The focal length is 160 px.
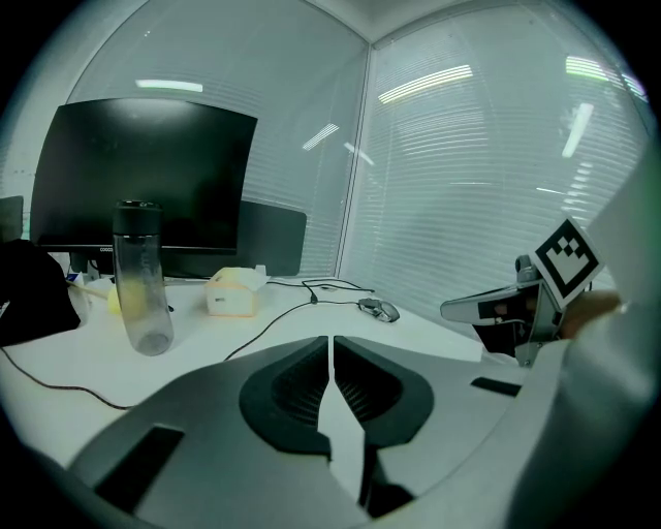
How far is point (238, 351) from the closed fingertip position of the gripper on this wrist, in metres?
0.186

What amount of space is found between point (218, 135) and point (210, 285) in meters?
0.338

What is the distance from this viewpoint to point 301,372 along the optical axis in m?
0.071

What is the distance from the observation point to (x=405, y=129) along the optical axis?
485 mm

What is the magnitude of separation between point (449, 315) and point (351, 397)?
5.62 inches

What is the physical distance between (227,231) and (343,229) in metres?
0.500

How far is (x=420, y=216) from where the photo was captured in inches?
18.52

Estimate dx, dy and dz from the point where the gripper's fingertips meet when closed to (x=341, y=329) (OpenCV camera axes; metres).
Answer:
(0.015, 0.086, 0.201)

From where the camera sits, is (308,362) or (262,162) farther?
(262,162)

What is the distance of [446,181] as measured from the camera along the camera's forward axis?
0.393 metres

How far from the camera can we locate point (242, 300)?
10.88 inches

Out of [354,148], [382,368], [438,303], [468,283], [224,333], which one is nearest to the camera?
[382,368]

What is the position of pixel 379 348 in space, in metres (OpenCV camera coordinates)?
(0.029, 0.051, 0.084)

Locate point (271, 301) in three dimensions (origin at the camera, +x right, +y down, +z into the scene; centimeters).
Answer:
(-15.2, 9.9, 38.0)

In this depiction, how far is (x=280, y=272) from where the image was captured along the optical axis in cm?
53.8

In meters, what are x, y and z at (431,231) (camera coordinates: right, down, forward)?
(0.323, -0.100, 0.445)

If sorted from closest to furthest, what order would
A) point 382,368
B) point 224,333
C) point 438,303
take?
point 382,368 → point 224,333 → point 438,303

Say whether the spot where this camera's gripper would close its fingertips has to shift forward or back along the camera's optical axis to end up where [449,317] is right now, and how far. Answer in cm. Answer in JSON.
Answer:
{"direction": "forward", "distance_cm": 3.8}

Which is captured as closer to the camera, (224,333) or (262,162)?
(224,333)

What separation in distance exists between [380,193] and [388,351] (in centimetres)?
64.8

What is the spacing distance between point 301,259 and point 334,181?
38.1 centimetres

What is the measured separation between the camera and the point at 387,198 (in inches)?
22.62

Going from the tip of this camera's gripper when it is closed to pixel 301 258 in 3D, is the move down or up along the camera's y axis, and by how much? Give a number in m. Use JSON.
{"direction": "up", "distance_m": 0.069}

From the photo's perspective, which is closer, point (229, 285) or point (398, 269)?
point (229, 285)

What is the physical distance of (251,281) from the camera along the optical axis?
289 mm

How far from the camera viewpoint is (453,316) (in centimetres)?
14.4

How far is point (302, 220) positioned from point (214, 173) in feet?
1.025
